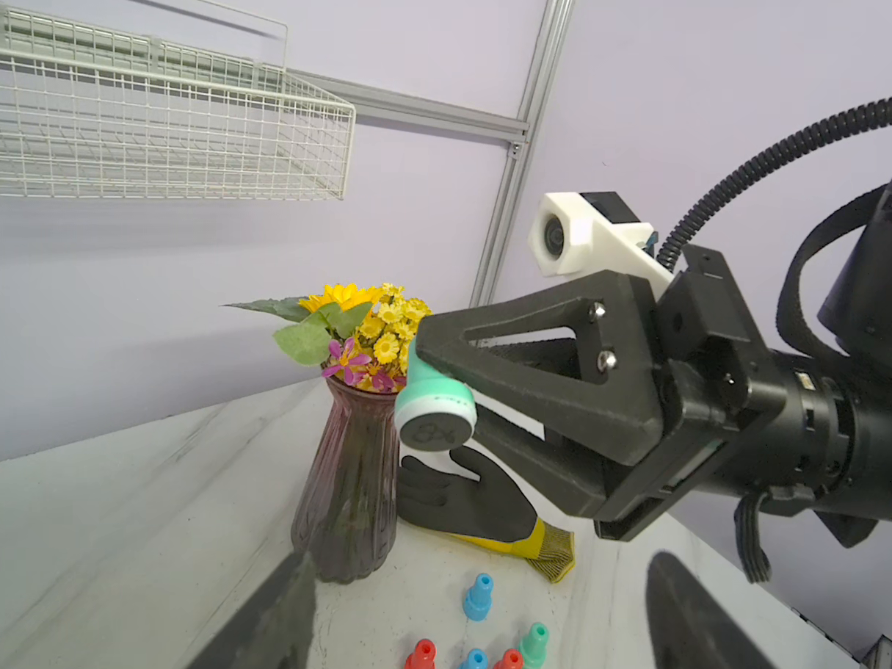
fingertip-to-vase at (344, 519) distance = 40.7cm
